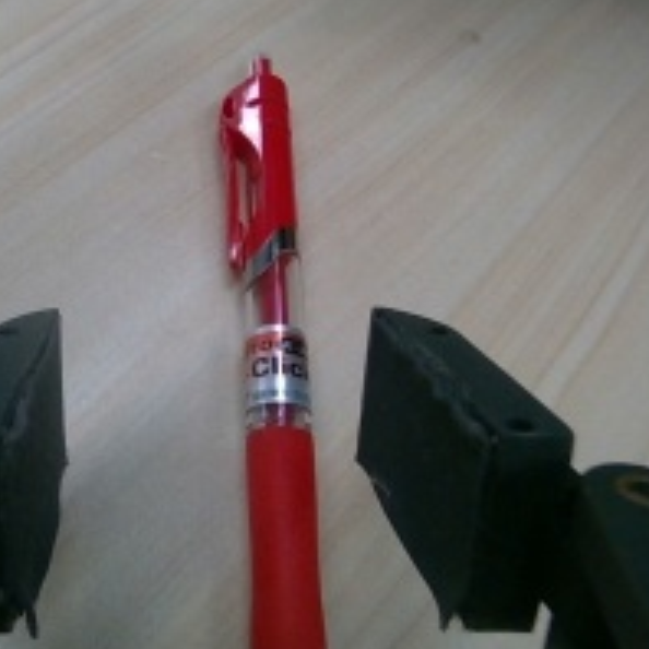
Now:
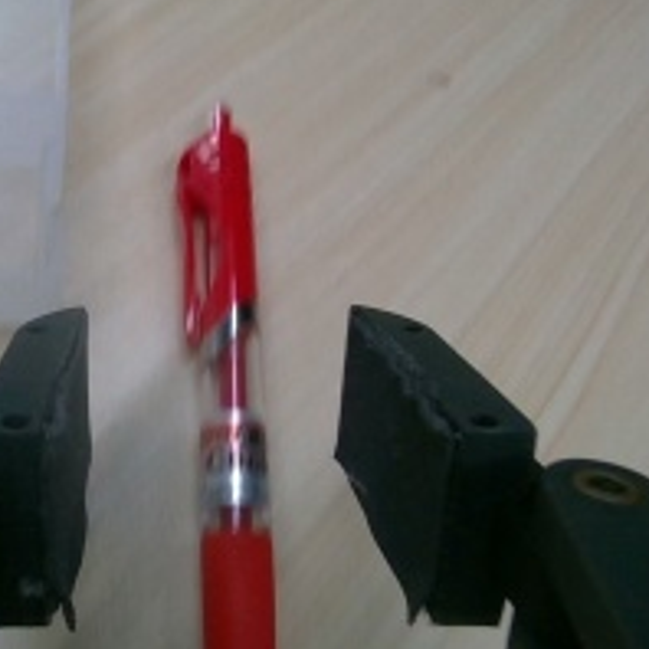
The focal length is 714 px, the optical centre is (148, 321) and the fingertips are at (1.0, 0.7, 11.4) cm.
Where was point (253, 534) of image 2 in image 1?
[296, 429]
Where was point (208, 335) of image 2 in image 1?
[250, 262]
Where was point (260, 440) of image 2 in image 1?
[303, 353]
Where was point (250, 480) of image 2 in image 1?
[294, 385]
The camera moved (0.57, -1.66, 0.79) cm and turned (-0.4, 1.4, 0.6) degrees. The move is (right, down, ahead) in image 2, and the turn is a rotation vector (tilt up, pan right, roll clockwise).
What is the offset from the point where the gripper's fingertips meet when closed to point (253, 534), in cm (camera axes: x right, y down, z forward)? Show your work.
Same point in image 1: (296, 429)
Lens distortion: small
Without the rotation = (296, 429) rotated by (0.4, -1.4, -0.6) degrees = (279, 422)
Disparity in y = 422 - 534 = -112 px
Pixels from centre = 422 - 321 = 101 px
Depth = (focal length · move down - pixels from centre · move ahead) / disparity = (714 · (-1.66) - 101 · 0.79) / (-112) = (-1185.24 - 79.79) / (-112) = -1265.03 / (-112) = 11.3 cm
Right of the camera = (x - centre x) · depth / focal length = (253 - 148) · 11.3 / 714 = 1.7 cm
Down from the camera = (y - centre y) · depth / focal length = (534 - 321) · 11.3 / 714 = 3.4 cm
Offset = (right, down, depth) - fingertips = (1.7, 3.4, 11.3) - (1.0, 0.7, 11.4) = (0.7, 2.7, -0.1) cm
Is that point where the fingertips would close? no
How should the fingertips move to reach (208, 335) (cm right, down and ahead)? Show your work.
Same point in image 1: (250, 262)
Lens distortion: small
Without the rotation = (250, 262) rotated by (0.4, -1.4, -0.6) degrees = (232, 256)
Disparity in y = 256 - 335 = -79 px
Pixels from centre = 256 - 321 = -65 px
Depth = (focal length · move down - pixels from centre · move ahead) / disparity = (714 · (-1.66) - (-65) · 0.79) / (-79) = (-1185.24 - (-51.35)) / (-79) = -1133.89 / (-79) = 14.4 cm
Right of the camera = (x - centre x) · depth / focal length = (208 - 148) · 14.4 / 714 = 1.2 cm
Down from the camera = (y - centre y) · depth / focal length = (335 - 321) · 14.4 / 714 = 0.3 cm
Offset = (right, down, depth) - fingertips = (1.2, 0.3, 14.4) - (1.0, 0.7, 11.4) = (0.2, -0.4, 3.0) cm
Is that point where the fingertips would close? no
